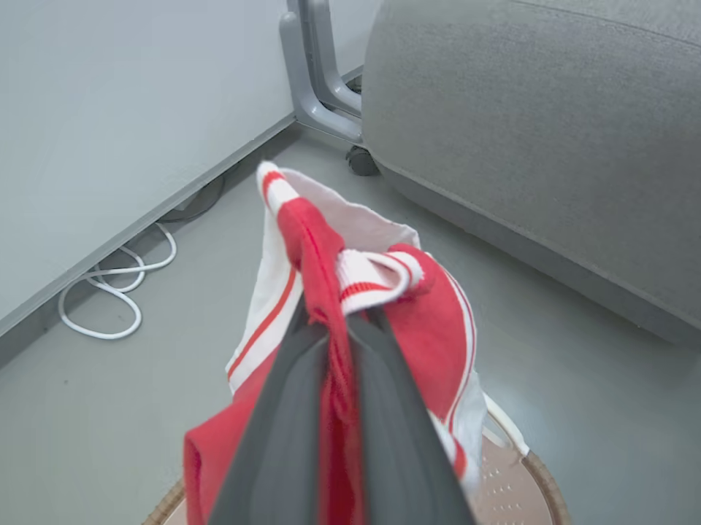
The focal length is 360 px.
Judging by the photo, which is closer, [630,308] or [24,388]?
[630,308]

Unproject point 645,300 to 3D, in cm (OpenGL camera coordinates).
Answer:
(30.0, -3.9, -36.1)

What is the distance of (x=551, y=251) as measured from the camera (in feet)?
1.318

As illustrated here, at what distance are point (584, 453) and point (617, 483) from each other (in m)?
0.038

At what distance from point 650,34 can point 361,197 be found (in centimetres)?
43.7

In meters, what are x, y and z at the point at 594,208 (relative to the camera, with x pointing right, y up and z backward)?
(0.229, 0.051, -0.333)

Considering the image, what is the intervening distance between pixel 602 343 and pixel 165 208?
64.3cm

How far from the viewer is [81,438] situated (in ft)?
1.387

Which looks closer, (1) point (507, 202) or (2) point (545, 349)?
(1) point (507, 202)

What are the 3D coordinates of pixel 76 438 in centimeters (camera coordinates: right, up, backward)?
(-33.3, -21.5, -42.3)

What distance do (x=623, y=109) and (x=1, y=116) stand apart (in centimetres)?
57.1

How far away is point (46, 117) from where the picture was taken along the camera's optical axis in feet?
1.209

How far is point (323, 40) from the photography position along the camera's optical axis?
2.066ft

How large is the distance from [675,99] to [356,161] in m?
0.471

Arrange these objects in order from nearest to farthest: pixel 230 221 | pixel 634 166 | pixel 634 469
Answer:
pixel 634 166 < pixel 634 469 < pixel 230 221

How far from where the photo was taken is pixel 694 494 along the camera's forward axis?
355 millimetres

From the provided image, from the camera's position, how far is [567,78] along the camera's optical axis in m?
0.287

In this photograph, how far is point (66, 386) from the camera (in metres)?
0.462

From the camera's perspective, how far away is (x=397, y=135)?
449mm

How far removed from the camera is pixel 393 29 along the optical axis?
0.378 metres

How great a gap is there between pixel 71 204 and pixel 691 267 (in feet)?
2.177

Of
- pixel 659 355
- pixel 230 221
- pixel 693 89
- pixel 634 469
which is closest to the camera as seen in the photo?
pixel 693 89

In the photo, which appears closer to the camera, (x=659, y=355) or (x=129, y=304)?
(x=659, y=355)
